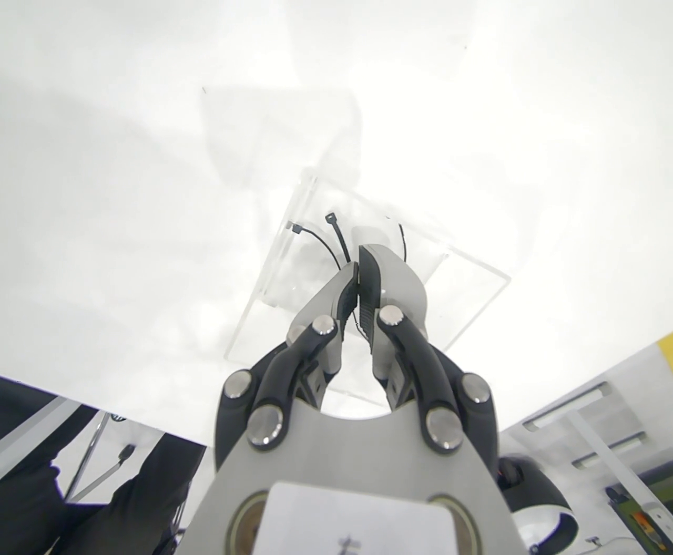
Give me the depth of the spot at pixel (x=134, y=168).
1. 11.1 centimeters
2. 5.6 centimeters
1. 11.1 centimeters

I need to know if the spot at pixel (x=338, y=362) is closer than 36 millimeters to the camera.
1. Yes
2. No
2. No

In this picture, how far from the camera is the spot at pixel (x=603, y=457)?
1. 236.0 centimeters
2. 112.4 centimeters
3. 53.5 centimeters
2. 112.4 centimeters

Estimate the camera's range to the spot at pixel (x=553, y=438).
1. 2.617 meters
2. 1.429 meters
2. 1.429 meters

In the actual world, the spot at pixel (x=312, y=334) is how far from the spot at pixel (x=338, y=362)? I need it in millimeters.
16 millimeters.

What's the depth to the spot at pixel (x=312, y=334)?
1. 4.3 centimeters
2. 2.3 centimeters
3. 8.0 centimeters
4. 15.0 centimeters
3. 8.0 centimeters

